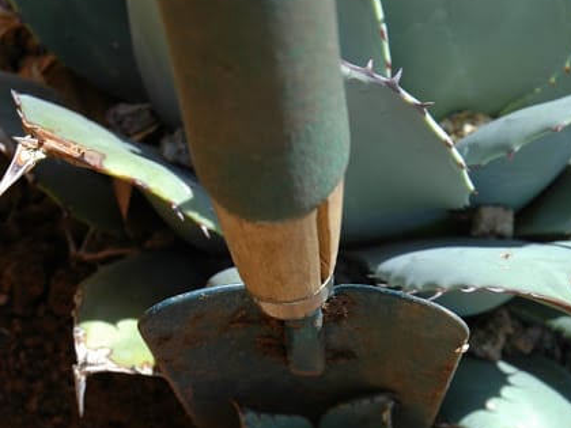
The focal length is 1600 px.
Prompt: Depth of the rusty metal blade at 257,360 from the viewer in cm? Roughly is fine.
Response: It's 46 centimetres away.

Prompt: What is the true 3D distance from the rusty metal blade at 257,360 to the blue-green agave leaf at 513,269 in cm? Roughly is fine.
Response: Best guess: 8 centimetres.

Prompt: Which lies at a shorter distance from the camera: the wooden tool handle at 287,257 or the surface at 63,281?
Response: The wooden tool handle at 287,257 is closest.

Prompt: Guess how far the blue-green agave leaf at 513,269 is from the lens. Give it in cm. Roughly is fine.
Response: Its depth is about 44 centimetres.

